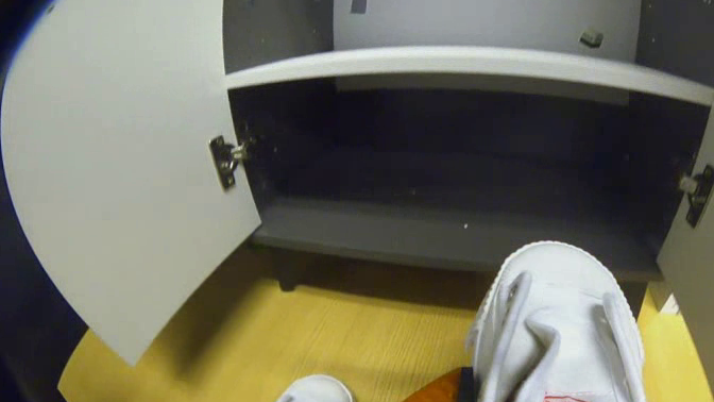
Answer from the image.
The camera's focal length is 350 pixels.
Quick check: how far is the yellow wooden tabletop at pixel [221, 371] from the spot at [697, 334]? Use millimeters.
506 mm
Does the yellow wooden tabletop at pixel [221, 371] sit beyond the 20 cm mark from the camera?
yes
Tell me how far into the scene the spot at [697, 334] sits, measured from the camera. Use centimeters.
13.4 cm
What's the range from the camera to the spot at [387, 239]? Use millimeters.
341 mm
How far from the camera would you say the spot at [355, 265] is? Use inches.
19.8 in
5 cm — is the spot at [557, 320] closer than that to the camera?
no
